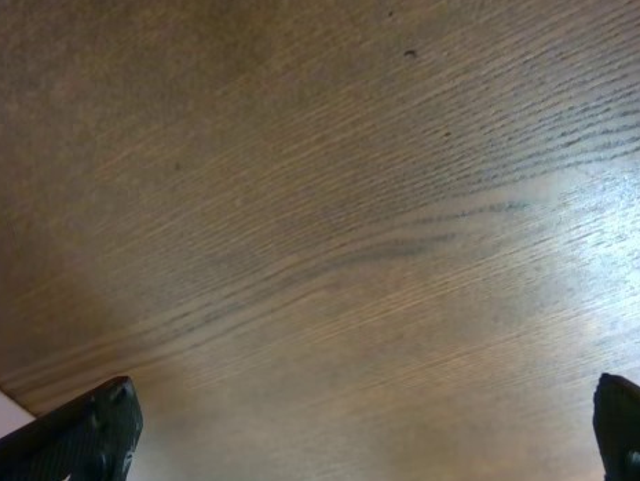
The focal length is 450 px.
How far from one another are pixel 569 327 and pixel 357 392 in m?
0.125

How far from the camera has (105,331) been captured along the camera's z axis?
0.254 meters

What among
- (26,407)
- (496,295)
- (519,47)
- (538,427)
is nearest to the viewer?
(519,47)

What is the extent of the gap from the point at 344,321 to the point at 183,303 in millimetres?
85

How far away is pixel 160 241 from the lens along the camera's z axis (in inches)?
8.72

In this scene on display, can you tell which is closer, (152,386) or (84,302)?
(84,302)

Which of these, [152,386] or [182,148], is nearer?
[182,148]

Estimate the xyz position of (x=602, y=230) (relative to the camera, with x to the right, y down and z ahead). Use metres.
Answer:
(0.134, -0.005, 0.200)

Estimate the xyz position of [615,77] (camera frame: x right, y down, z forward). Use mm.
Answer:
(117, -64, 167)

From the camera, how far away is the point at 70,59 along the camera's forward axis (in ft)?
0.596

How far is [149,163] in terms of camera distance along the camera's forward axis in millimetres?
201

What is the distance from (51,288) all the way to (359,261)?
16.0 centimetres

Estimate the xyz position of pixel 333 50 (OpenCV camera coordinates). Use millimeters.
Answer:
(6, -73, 171)

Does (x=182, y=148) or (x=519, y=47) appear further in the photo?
(x=182, y=148)

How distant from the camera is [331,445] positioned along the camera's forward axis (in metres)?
0.291

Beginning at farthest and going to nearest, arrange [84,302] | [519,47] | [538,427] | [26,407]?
[26,407], [538,427], [84,302], [519,47]

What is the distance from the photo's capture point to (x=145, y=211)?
214 millimetres

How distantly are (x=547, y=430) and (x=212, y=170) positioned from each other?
254 millimetres

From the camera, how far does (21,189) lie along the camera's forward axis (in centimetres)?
21.3

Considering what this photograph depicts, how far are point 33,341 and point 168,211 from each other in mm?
124

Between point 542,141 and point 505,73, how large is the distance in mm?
34

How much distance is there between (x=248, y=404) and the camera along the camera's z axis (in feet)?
0.906

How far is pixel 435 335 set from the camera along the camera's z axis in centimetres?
23.9
